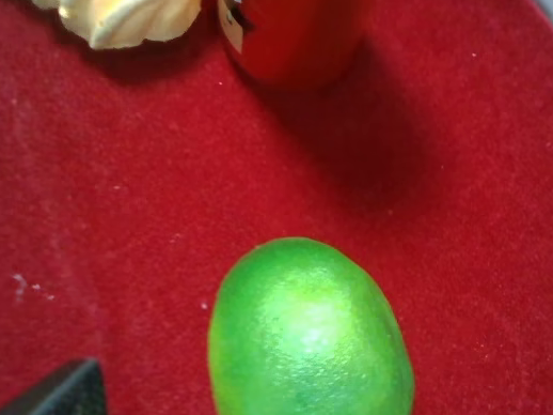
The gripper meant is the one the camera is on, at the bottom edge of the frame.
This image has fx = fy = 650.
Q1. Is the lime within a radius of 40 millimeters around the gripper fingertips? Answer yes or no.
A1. No.

